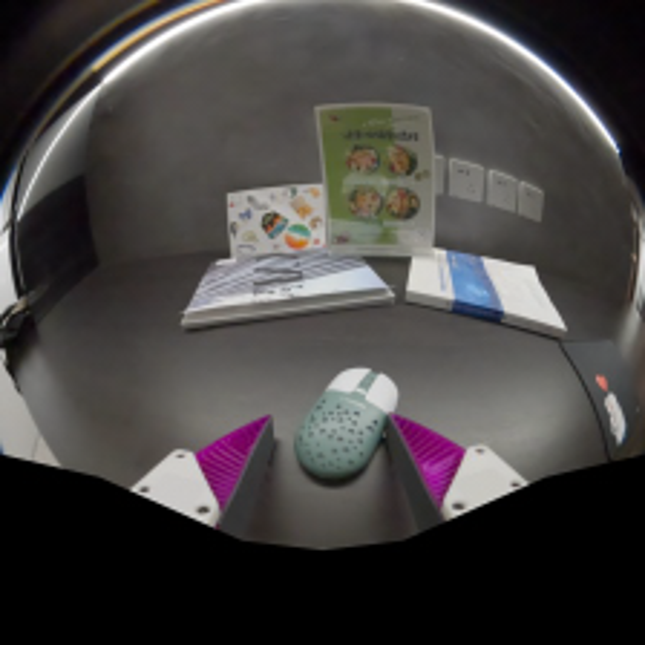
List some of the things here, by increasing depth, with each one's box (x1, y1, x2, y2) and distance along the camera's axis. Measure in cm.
- green computer mouse: [297, 369, 397, 481]; 15.2 cm
- white book with blue band: [406, 248, 567, 337]; 34.5 cm
- gray and white book: [181, 251, 394, 328]; 37.4 cm
- green menu sign: [317, 104, 435, 256]; 37.5 cm
- white wall socket: [487, 170, 518, 213]; 40.7 cm
- white wall socket: [449, 158, 484, 202]; 41.8 cm
- white card with stickers: [227, 184, 325, 259]; 49.5 cm

